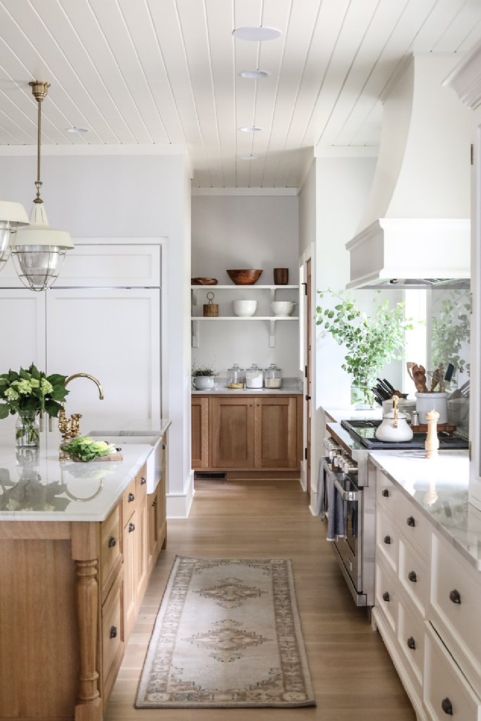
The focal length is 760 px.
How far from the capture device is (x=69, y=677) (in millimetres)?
2648

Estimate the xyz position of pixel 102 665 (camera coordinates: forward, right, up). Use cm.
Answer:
(267, -48, -107)

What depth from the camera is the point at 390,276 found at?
372 centimetres

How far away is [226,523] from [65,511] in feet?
10.5

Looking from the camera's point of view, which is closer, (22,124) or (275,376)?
(22,124)

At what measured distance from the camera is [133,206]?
5.72 m

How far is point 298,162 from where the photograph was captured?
6.26m

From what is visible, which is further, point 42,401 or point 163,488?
point 163,488

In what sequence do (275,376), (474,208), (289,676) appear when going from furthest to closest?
(275,376)
(289,676)
(474,208)

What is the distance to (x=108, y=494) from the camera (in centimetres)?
278

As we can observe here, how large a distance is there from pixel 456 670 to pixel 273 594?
2071 mm

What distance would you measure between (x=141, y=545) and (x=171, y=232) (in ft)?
8.86

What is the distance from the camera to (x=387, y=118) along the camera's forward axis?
172 inches

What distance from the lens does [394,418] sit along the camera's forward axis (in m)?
3.81

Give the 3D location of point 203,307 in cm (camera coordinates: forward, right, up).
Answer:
(750, -36, 52)

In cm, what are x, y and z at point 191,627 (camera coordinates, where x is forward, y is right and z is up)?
(371, -24, -130)

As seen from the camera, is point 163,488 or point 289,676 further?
point 163,488

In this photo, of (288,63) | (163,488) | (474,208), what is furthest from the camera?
(163,488)

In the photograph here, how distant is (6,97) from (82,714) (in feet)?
11.0

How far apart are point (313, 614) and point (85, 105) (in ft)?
10.5

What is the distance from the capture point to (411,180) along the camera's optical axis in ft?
12.3

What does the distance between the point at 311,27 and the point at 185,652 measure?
285 centimetres

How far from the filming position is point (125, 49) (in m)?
3.66
